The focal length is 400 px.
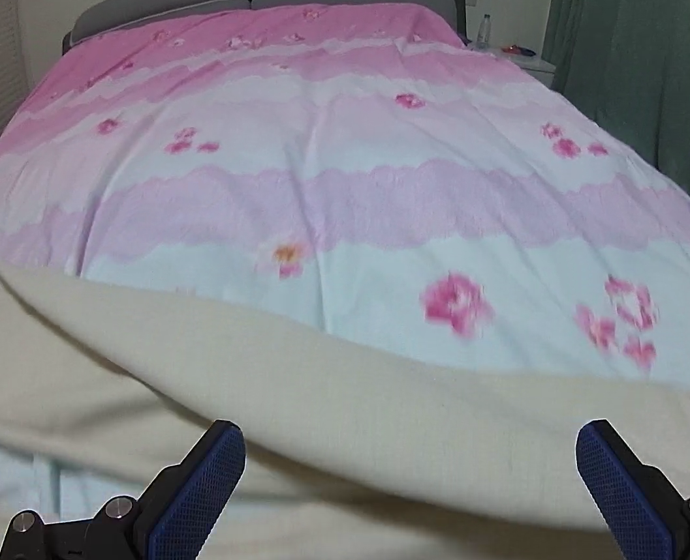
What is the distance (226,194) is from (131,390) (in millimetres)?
247

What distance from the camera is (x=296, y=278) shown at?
1.163ft

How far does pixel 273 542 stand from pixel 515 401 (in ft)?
0.62

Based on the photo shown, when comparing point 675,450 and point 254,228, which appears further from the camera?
point 254,228

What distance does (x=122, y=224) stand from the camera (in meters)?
0.41

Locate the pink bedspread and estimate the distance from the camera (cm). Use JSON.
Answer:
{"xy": [350, 205], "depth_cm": 42.9}

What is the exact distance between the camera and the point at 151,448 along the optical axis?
0.25 metres

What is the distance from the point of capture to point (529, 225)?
16.11 inches

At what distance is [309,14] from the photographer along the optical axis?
1183 mm

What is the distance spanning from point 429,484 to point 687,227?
0.54m

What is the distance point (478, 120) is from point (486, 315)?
40.5cm

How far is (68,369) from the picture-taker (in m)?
0.27

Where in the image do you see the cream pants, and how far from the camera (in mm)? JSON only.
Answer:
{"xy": [390, 421], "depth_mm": 207}

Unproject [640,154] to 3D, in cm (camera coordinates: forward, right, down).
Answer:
(129.9, 121.6, -56.7)

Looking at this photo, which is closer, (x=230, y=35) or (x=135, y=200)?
(x=135, y=200)

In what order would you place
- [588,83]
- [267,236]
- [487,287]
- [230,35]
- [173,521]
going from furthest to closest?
[588,83] → [230,35] → [267,236] → [487,287] → [173,521]

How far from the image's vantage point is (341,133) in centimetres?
55.2

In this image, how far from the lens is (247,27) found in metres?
1.12

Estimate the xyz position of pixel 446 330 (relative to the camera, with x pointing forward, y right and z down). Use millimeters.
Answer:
(318, 83, 41)
